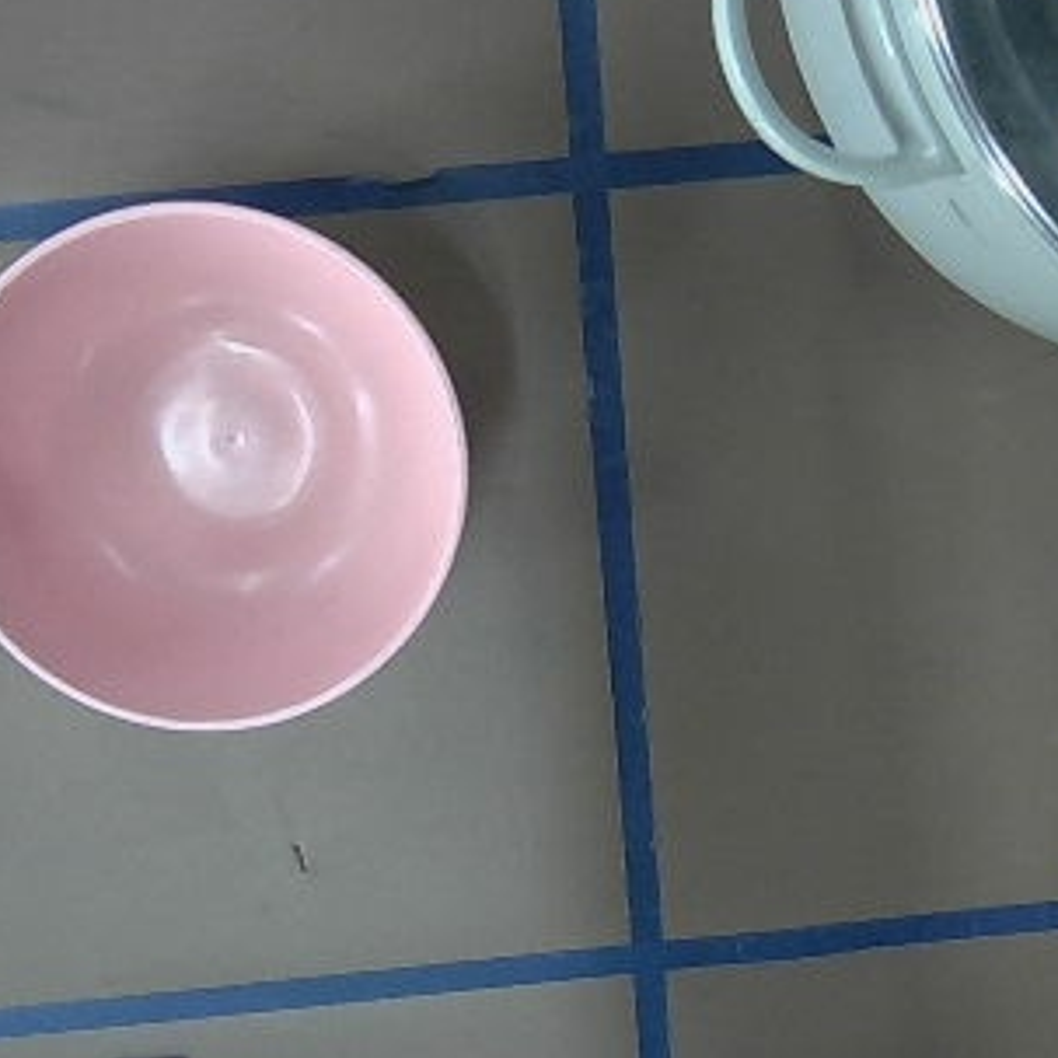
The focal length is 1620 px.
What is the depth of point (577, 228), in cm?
44.9
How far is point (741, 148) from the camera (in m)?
0.445
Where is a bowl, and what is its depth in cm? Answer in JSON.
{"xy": [197, 462], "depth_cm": 44.8}
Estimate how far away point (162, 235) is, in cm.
39.9
